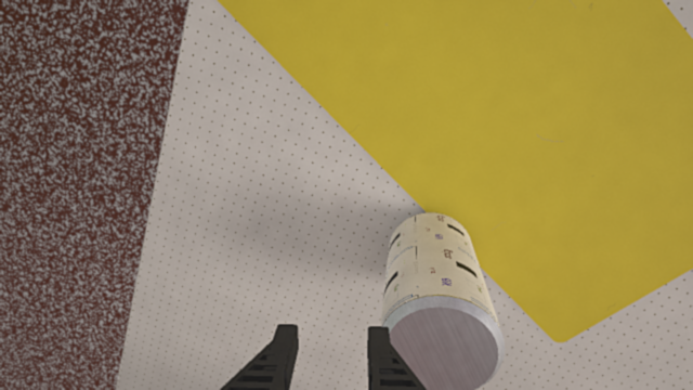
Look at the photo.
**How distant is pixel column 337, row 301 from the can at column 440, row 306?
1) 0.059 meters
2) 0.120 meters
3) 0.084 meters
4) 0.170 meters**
4

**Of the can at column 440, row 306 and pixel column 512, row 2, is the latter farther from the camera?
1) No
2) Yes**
2

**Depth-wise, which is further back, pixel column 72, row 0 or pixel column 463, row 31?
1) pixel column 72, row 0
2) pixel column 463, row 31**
1

